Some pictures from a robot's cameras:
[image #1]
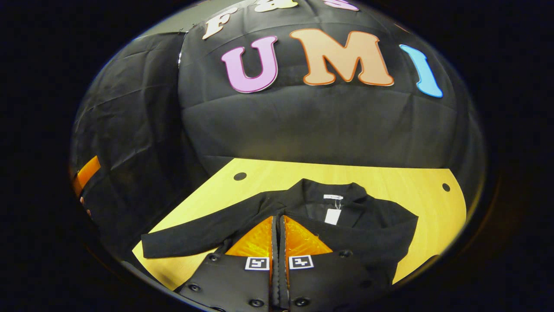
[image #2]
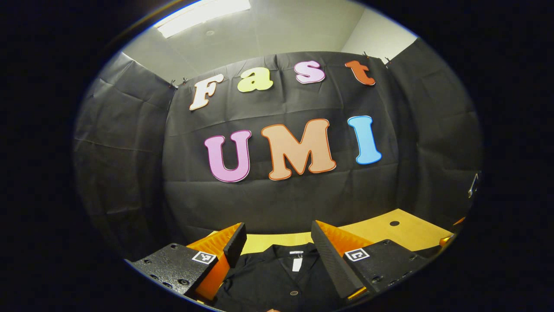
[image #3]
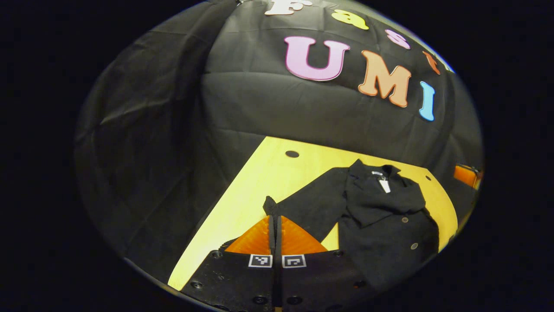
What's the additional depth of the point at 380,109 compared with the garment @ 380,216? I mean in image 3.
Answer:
265 mm
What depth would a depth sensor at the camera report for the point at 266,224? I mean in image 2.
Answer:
632 mm
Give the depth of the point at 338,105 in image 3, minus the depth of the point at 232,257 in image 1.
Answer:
471 mm
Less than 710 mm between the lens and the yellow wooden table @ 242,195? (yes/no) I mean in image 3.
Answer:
Yes
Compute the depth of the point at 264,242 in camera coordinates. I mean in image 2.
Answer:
519 mm
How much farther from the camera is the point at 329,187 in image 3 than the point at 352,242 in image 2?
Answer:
256 mm
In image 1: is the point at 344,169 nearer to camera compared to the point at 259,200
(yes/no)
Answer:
No
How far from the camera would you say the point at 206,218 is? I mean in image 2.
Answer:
665 mm
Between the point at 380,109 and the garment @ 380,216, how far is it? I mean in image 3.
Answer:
570 mm
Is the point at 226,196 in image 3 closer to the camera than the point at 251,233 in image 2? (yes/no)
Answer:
Yes
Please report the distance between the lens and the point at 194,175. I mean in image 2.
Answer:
706 mm
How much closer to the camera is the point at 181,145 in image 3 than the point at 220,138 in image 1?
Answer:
256 mm
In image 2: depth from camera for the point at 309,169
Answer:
623 mm
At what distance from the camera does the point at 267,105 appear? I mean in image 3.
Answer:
598 mm
